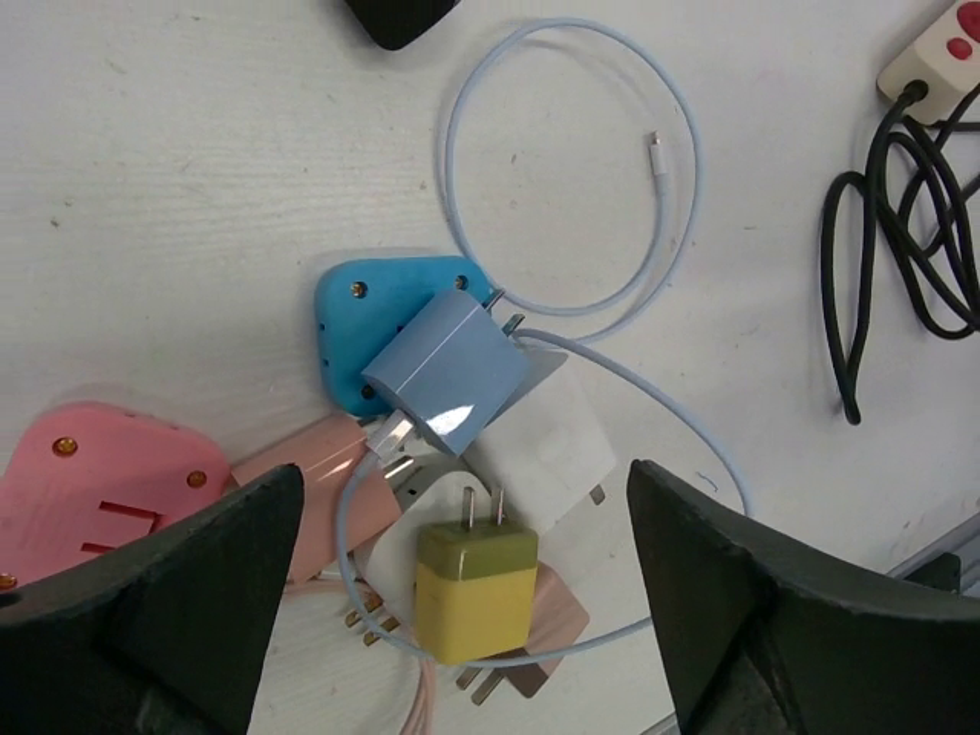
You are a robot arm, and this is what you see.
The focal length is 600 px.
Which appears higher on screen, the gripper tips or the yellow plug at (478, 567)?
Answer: the gripper tips
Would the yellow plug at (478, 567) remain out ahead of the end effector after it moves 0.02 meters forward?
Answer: no
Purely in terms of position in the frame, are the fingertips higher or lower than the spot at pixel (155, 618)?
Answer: higher
